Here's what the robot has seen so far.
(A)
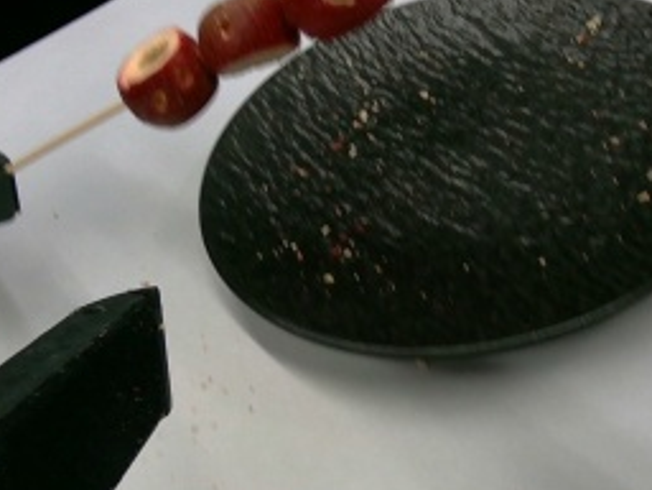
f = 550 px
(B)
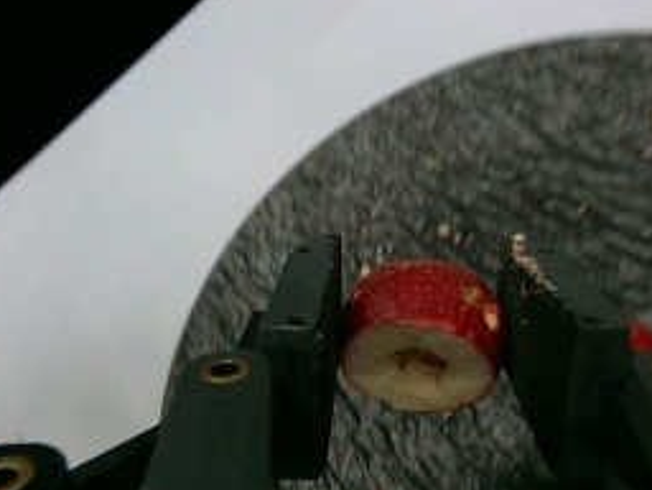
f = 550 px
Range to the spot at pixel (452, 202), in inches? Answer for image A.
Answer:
8
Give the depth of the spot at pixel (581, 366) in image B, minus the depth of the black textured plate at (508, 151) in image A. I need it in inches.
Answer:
-6
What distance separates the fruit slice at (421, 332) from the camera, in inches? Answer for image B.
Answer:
4
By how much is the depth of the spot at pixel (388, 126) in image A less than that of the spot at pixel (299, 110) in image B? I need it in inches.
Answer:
2
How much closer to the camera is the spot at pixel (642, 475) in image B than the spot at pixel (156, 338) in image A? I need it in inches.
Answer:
1
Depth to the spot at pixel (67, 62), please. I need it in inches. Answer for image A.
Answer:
17
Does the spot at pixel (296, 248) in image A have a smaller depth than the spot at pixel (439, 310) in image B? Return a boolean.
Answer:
false
